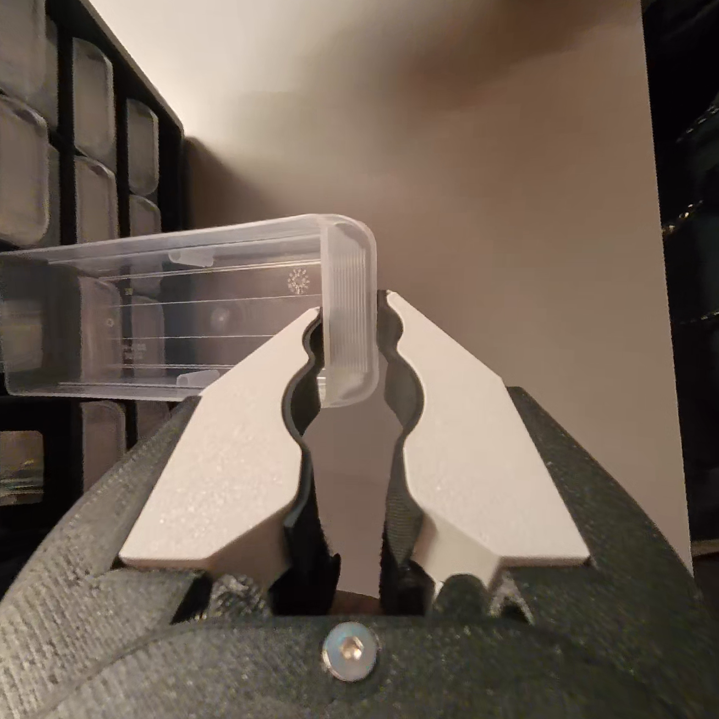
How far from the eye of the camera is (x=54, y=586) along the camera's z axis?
6.0 centimetres

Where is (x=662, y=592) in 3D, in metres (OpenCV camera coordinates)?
(0.040, 0.031, 0.061)

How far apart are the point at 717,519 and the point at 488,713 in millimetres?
478

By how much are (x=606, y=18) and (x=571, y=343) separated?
229mm

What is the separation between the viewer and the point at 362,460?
0.303m

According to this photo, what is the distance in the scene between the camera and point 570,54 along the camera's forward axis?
1.016 ft

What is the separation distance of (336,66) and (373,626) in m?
0.360

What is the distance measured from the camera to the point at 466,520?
0.229 ft

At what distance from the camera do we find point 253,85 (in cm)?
31.9

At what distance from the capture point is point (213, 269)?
0.163 meters

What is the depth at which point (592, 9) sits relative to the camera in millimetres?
310

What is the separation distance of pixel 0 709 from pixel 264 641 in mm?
30

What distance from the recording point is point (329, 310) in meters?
0.126

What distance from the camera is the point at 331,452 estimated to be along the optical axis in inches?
11.99

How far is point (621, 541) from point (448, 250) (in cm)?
26.2

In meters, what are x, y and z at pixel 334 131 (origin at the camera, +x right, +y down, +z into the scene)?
(-0.019, -0.164, 0.315)

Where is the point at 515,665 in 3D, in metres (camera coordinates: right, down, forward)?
(0.017, 0.034, 0.050)
